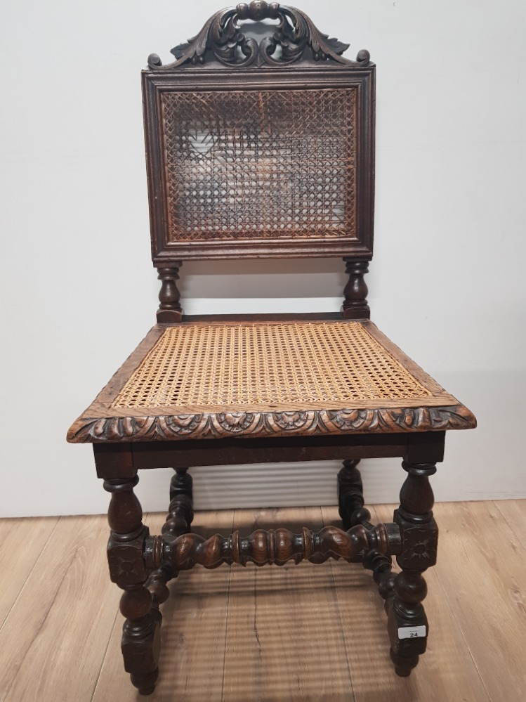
From where the picture was taken, the cane back panel is about 111.9 centimeters away.
By my estimate, the chair seat is 89.7 centimeters from the camera.
The distance from the camera to the point at 435,142 is 120.7 centimeters.
Measured from the camera, the point at 326,109 is 109.9 centimeters away.
The point at 503,412 is at a depth of 137.3 centimeters.
The z-distance from the camera to the point at 496,313 is 131.2 centimeters.
A straight line from the chair seat at 267,384 to the cane back panel at 260,161 would be 41.3 centimeters long.
